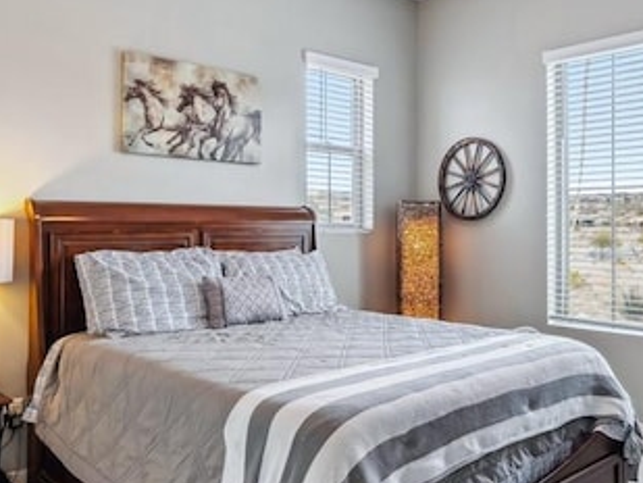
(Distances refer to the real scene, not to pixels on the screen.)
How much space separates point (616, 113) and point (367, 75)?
1.89 meters

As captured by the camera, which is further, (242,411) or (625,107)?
(625,107)

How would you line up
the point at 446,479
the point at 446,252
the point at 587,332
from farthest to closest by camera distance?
the point at 446,252 → the point at 587,332 → the point at 446,479

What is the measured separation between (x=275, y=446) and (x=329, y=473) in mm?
204

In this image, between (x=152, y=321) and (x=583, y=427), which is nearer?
(x=583, y=427)

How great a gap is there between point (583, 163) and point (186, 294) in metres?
2.59

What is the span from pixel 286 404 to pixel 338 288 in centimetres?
283

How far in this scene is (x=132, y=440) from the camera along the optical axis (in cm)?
244

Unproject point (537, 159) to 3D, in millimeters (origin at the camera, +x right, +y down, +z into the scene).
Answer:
(1510, -572, 4177)

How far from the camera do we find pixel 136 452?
2.40 meters

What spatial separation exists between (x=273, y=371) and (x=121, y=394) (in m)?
0.66

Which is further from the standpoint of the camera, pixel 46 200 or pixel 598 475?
pixel 46 200

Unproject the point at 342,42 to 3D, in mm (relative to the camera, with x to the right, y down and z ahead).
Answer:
(172, -1464, 4627)

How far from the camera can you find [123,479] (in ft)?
8.00

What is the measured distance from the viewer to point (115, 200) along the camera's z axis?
12.1 ft

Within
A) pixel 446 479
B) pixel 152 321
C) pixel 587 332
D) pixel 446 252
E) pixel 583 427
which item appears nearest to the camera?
pixel 446 479

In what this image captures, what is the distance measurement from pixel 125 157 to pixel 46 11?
2.68ft

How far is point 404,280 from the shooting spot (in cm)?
470

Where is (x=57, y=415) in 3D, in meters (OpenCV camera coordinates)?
(-1.12, 0.75, 3.01)

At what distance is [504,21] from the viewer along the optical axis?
4.38 meters

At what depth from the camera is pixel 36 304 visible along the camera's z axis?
333 centimetres

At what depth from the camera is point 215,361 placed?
248 centimetres

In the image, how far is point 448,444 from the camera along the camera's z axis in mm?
1847
